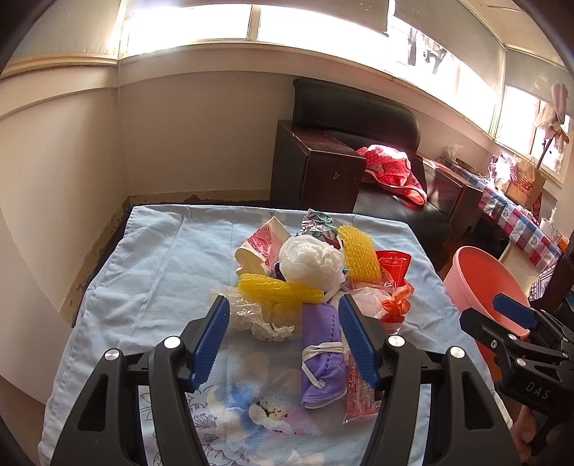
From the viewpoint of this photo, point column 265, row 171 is one hundred thirty-one centimetres away.
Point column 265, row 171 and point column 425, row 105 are one hundred twenty-five centimetres apart.
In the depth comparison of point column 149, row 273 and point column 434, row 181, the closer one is point column 149, row 273.
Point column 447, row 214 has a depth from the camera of eighty-two centimetres.
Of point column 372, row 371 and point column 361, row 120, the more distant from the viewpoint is point column 361, row 120.
